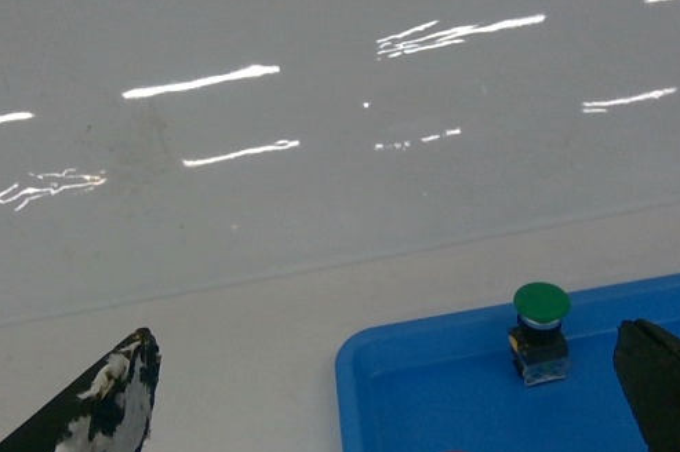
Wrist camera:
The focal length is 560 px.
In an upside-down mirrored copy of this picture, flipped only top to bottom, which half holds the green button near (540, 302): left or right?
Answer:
Right.
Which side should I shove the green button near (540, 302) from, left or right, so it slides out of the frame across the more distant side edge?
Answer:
Right.
